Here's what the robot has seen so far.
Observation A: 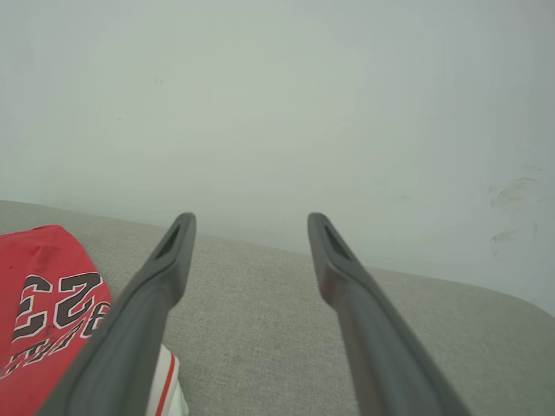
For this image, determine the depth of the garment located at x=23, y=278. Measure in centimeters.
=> 28.7
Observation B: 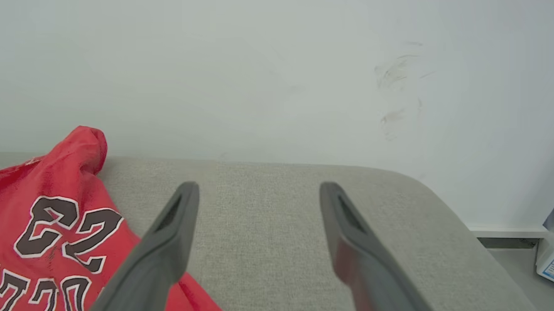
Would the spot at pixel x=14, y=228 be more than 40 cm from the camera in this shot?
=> No
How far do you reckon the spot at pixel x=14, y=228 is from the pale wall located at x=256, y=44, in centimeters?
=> 46.0
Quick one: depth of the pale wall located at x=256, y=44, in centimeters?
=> 56.8
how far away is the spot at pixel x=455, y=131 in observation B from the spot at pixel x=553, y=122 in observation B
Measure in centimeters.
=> 22.5
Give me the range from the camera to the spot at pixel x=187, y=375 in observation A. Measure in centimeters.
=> 23.2
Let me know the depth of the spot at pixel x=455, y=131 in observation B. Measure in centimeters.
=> 68.8
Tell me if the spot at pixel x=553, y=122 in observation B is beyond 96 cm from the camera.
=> No
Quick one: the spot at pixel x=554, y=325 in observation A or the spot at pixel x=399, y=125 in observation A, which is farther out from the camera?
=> spot at pixel x=399, y=125 in observation A
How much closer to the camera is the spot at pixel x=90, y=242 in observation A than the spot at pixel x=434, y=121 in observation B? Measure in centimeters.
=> 27.4
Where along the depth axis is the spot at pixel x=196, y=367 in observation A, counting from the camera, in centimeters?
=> 24.0
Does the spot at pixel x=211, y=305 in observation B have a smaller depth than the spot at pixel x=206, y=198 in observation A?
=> Yes
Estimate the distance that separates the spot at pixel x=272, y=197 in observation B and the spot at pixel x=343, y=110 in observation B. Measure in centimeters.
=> 32.8
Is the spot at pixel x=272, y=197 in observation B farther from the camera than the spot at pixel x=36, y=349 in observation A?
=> Yes
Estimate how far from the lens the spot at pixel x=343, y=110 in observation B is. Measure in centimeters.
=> 64.1
